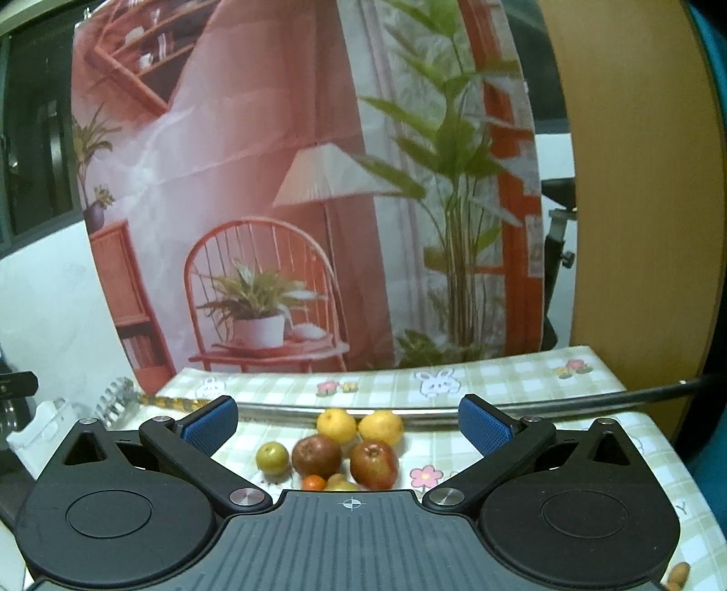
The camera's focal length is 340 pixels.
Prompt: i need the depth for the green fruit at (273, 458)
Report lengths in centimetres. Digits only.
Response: 42.0

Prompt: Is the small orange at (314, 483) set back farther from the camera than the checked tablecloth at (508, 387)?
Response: No

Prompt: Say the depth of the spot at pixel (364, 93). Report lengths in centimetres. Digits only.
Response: 61.7

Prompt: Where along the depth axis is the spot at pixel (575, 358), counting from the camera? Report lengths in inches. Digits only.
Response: 21.6

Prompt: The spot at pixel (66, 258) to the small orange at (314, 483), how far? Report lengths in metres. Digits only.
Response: 1.436

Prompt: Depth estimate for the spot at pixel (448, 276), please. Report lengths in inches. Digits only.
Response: 29.9

